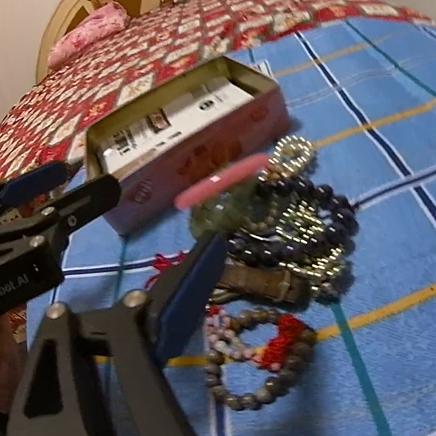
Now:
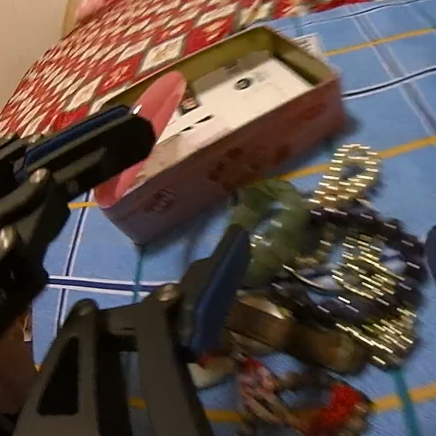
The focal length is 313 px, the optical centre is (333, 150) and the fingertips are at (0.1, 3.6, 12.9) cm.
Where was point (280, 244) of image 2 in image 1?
[235, 211]
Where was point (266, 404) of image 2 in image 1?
[226, 340]
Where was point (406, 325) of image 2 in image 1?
[336, 259]
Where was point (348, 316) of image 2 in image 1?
[289, 257]
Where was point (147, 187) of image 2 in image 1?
[130, 179]
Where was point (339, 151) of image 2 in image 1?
[279, 142]
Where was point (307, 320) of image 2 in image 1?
[257, 265]
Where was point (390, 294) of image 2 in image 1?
[323, 239]
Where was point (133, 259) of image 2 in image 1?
[118, 247]
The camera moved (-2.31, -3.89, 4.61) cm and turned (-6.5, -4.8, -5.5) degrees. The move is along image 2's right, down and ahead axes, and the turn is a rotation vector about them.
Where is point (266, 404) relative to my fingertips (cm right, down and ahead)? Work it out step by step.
Same point in image 1: (226, 340)
Lens distortion: too large to triangulate
Estimated depth ~ 11.0 cm
Right of the camera ~ -3.2 cm
Down from the camera ~ 12.1 cm
Offset = (right, down, depth) - fingertips = (-3.2, 12.1, 11.0) - (0.1, 3.6, 12.9) = (-3.3, 8.5, -1.9) cm
Would the fingertips close on that exact spot? no
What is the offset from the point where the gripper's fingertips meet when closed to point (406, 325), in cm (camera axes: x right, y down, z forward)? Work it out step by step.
Same point in image 1: (336, 259)
Lens distortion: too large to triangulate
Estimated depth ~ 12.5 cm
Right of the camera ~ 3.3 cm
Down from the camera ~ 8.1 cm
Offset = (right, down, depth) - fingertips = (3.3, 8.1, 12.5) - (0.1, 3.6, 12.9) = (3.2, 4.5, -0.4) cm
Would the fingertips close on that exact spot? no
